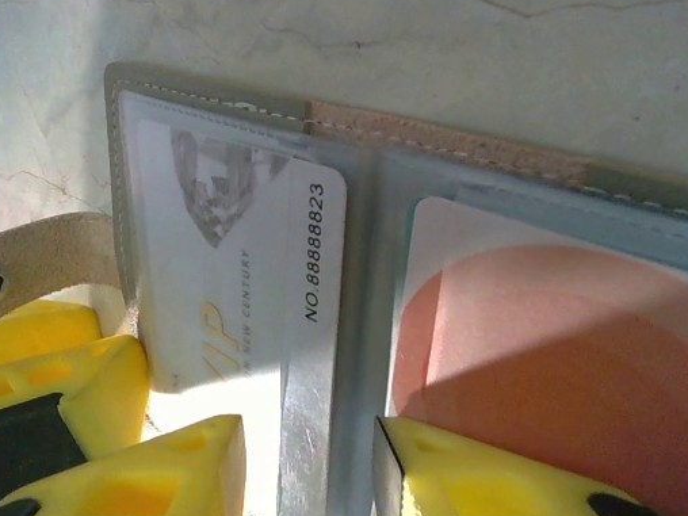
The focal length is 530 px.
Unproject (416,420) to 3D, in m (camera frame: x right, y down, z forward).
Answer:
(0.012, 0.028, 0.093)

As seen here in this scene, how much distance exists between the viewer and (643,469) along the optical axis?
7.5 cm

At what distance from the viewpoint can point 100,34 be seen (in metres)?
0.118

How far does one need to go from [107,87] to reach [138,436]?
0.291ft

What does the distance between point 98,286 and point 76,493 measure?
0.101 m

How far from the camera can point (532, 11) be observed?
67 millimetres

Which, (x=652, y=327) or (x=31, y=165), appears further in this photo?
(x=31, y=165)

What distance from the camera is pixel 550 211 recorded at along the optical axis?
73 millimetres

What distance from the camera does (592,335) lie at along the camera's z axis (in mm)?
73

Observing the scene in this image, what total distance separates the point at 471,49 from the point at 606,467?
0.061 meters

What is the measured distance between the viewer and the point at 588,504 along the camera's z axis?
0.213 ft

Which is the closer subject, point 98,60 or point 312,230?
point 312,230

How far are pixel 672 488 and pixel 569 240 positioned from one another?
35mm

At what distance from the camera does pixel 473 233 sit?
0.079 meters

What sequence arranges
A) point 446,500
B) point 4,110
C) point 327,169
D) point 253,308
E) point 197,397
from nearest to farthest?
point 446,500, point 327,169, point 253,308, point 197,397, point 4,110

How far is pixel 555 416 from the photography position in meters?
0.080

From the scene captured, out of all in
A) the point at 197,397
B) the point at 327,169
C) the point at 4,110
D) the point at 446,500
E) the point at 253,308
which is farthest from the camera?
the point at 4,110

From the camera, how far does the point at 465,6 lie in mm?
71

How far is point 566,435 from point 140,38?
110 millimetres

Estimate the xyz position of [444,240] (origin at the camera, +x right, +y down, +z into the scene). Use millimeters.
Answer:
(15, -3, 82)

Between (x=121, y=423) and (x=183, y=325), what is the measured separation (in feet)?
0.093

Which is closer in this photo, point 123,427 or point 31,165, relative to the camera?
point 123,427

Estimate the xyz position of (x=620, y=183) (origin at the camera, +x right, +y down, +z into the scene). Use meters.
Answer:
(0.034, -0.009, 0.068)
